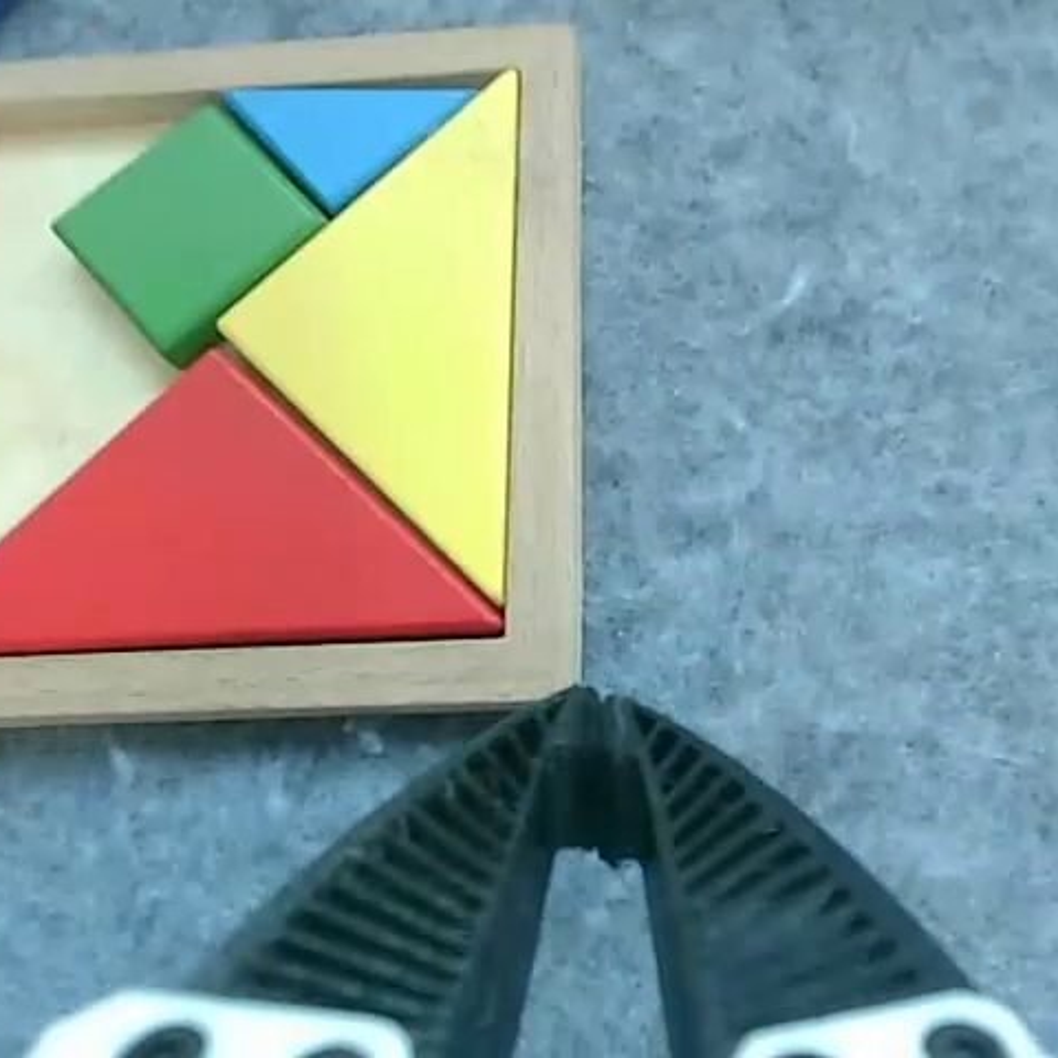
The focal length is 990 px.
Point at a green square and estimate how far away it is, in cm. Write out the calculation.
Pixel: (181, 232)
Edge pixels: (115, 298), (268, 161)
Size in pixels = √((268 − 115)² + (298 − 161)²) = 205 px
Physical size ≈ 3.3 cm
Depth = focal length × physical size / size in pixels = 990 × 3.3 / 205 = 15.9 cm
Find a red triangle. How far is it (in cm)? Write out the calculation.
Pixel: (214, 527)
Edge pixels: (207, 353), (218, 644)
Size in pixels = √((218 − 207)² + (644 − 353)²) = 291 px
Physical size ≈ 4.6 cm
Depth = focal length × physical size / size in pixels = 990 × 4.6 / 291 = 15.6 cm
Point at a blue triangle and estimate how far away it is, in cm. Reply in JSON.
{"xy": [338, 137], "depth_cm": 16.8}
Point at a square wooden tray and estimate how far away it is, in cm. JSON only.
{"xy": [29, 133], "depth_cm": 17.9}
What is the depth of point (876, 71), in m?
0.176
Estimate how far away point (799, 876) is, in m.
0.095
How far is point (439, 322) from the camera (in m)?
0.156
